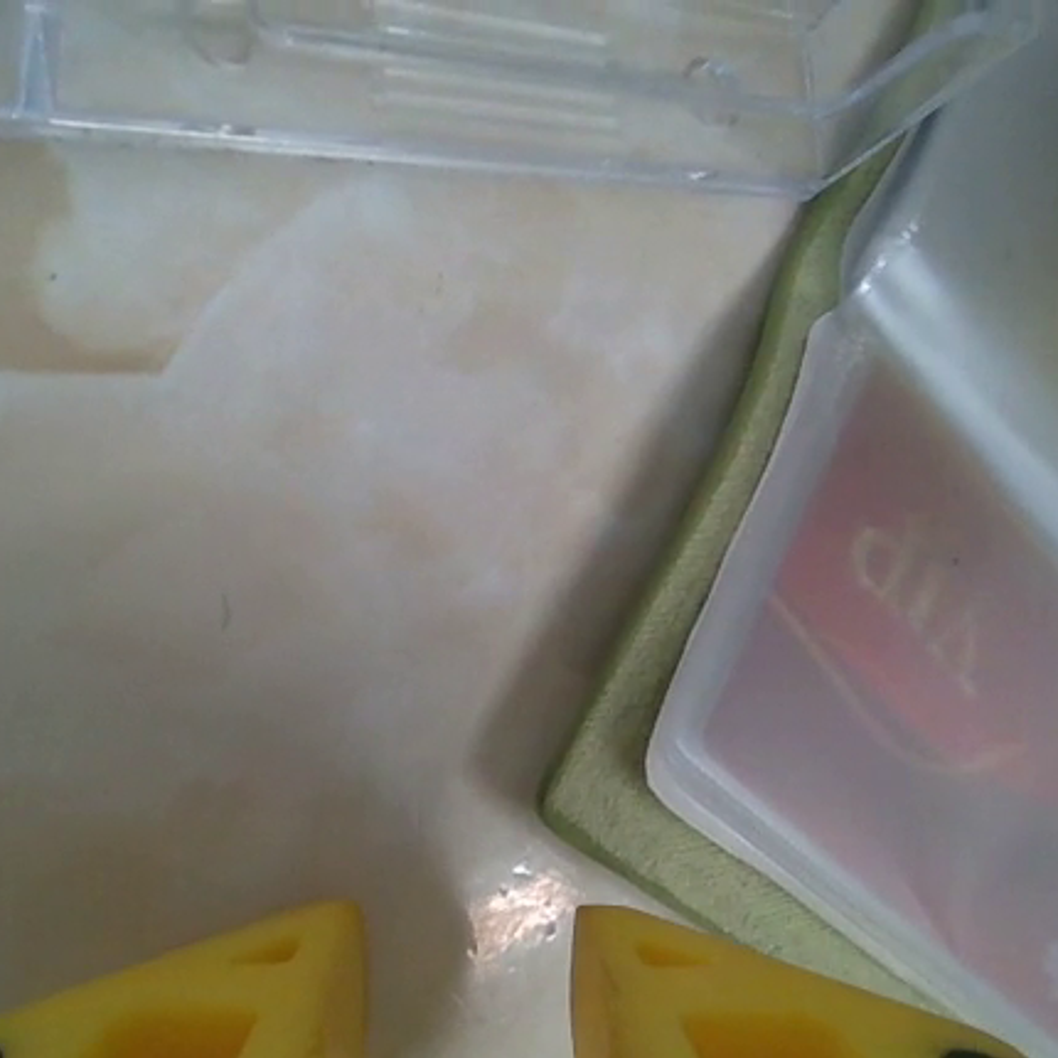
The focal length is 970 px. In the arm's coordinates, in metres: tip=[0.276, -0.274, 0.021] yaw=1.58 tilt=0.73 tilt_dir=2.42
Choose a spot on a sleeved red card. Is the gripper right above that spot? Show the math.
Sleeved red card: pixel (933, 714)
Going straight down, the gripper lands at: (433, 933)
Error right in the image: about 0.063 m
Error up in the image: about 0.021 m
Image right, in the arm's axes = (cos(yaw), sin(yaw)) = (cos(1.58), sin(1.58)) = (-0.009, 1.000)
Image up, in the arm's axes = (-sin(yaw), cos(yaw)) = (-1.000, -0.009)
Move = error right * image right + error up * image up = 0.063 * (-0.009, 1.000) + 0.021 * (-1.000, -0.009) = (-0.022, 0.063) m
New position = tip + move = (0.276, -0.274) + (-0.022, 0.063) = (0.254, -0.211) m
Length of the move = sqrt((-0.022)^2 + 0.063^2) = 0.067 m
Lined up (within 0.02 m)? 0.067 >= 0.02, so no
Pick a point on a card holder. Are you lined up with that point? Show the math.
Card holder: pixel (663, 739)
Going straight down, the gripper lands at: (433, 933)
Error right in the image: about 0.020 m
Error up in the image: about 0.020 m
Image right, in the arm's axes = (cos(yaw), sin(yaw)) = (cos(1.58), sin(1.58)) = (-0.009, 1.000)
Image up, in the arm's axes = (-sin(yaw), cos(yaw)) = (-1.000, -0.009)
Move = error right * image right + error up * image up = 0.020 * (-0.009, 1.000) + 0.020 * (-1.000, -0.009) = (-0.020, 0.020) m
New position = tip + move = (0.276, -0.274) + (-0.020, 0.020) = (0.256, -0.254) m
Length of the move = sqrt((-0.020)^2 + 0.020^2) = 0.028 m
Lined up (within 0.02 m)? 0.028 >= 0.02, so no
